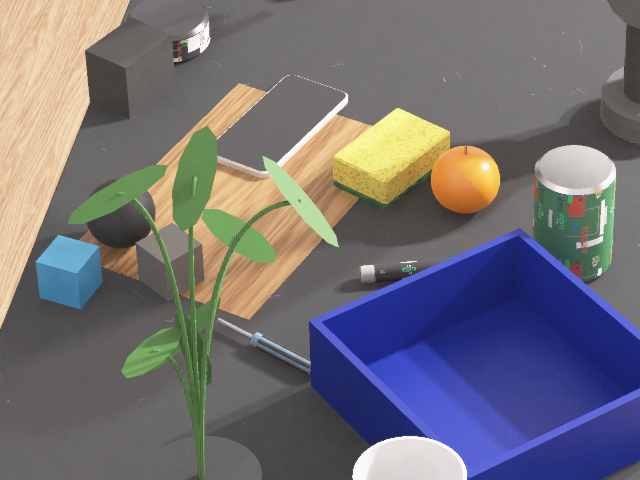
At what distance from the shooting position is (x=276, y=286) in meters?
2.52

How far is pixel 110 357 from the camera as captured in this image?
244.5 centimetres

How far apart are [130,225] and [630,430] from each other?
0.53 meters

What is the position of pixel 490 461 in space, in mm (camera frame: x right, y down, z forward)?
(139, 181, 2216)

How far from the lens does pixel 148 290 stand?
251.7 cm

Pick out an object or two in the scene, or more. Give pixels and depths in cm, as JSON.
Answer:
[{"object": "screwdriver", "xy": [273, 349], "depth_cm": 243.0}, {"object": "block", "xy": [178, 258], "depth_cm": 248.5}]

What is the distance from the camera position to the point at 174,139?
2.70 meters

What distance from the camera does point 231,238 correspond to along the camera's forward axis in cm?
218.0

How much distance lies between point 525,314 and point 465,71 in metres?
0.39

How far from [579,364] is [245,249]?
39.6 cm

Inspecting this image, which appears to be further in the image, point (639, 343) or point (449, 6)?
point (449, 6)

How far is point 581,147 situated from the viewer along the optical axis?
98.06 inches

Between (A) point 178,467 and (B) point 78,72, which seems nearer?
(A) point 178,467

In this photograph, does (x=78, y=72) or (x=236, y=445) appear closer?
(x=236, y=445)

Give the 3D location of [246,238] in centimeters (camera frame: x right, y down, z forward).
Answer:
(-5.9, -0.1, 218.0)

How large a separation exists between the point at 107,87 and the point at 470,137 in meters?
0.37

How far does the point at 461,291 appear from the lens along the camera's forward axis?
2443 mm

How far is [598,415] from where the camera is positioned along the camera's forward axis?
2256mm
